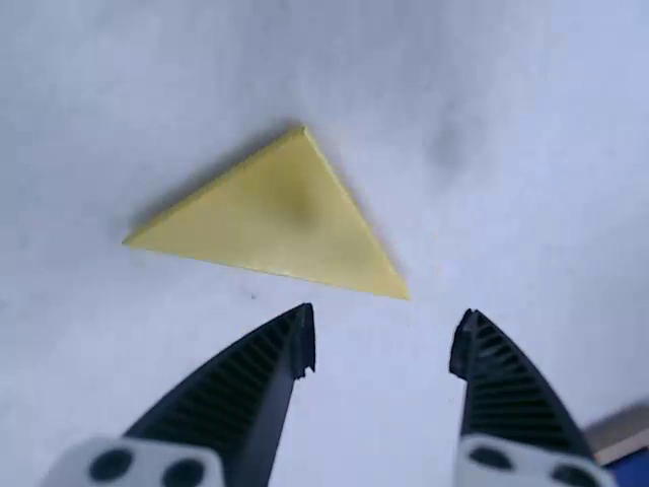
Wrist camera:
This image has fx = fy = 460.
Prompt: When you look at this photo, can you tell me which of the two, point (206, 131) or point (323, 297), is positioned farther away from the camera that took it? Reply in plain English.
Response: In this photo, of point (206, 131) and point (323, 297), the more distant one is point (323, 297).

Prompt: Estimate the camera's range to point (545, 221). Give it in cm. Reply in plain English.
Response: Seen from the camera, point (545, 221) lies at a depth of 17.8 cm.

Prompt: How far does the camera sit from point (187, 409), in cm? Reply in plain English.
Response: The distance from the camera to point (187, 409) is 8.9 cm.

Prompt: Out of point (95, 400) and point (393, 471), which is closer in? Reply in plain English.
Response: Checking point (95, 400) against point (393, 471), the one with less depth is point (95, 400).

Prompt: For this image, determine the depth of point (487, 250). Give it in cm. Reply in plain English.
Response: The picture puts point (487, 250) at a depth of 18.0 cm.

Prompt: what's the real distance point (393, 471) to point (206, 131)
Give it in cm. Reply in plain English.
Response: The segment joining point (393, 471) and point (206, 131) has a length of 20.9 cm.

